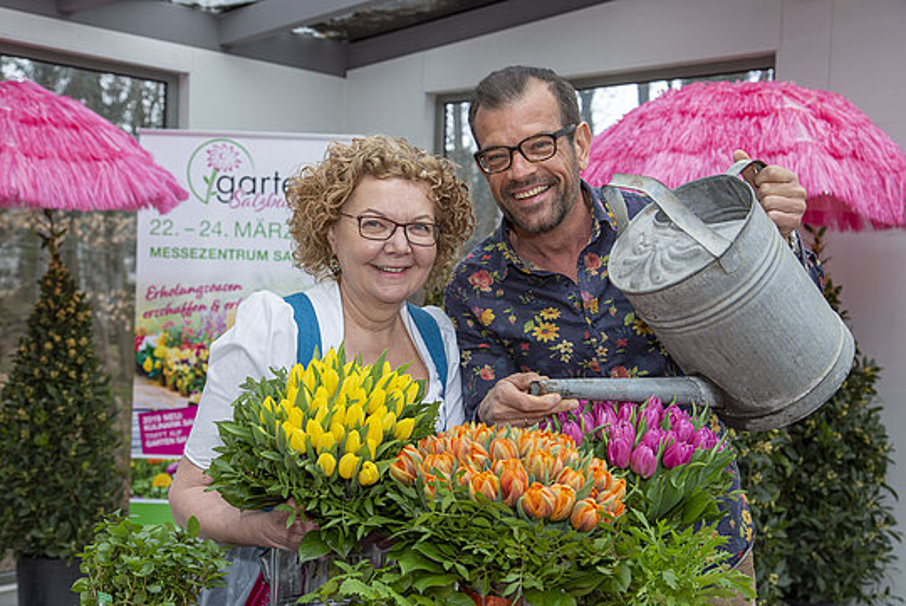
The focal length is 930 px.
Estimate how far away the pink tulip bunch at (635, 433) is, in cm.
111.2
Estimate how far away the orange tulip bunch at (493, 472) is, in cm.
96.5
